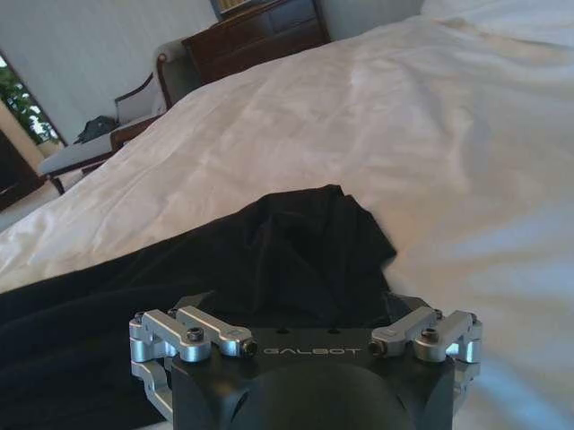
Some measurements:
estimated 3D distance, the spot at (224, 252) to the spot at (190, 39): 2976 mm
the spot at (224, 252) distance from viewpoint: 325 mm
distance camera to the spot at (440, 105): 455 mm
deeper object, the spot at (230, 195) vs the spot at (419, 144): the spot at (230, 195)
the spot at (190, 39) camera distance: 2817 mm
